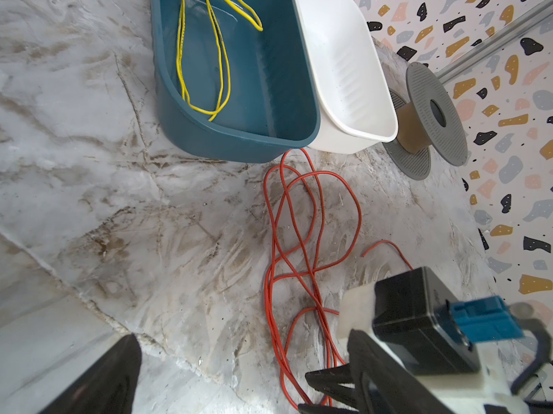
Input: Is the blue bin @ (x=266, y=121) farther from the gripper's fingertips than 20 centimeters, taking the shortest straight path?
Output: Yes
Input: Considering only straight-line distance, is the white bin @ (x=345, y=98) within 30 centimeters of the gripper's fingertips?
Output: No
